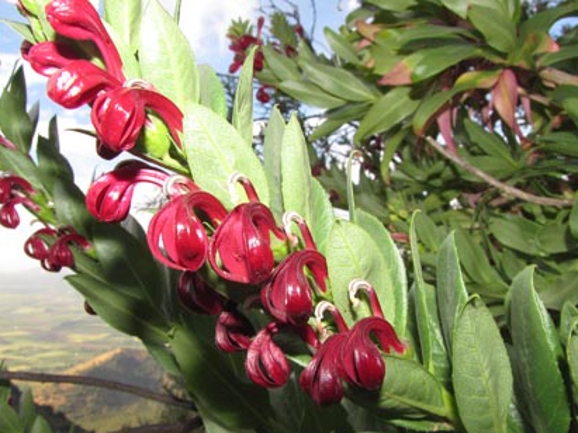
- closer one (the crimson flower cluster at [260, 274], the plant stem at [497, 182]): the crimson flower cluster
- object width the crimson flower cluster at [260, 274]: 3.9 cm
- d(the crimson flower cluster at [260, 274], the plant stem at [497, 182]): 32.4 cm
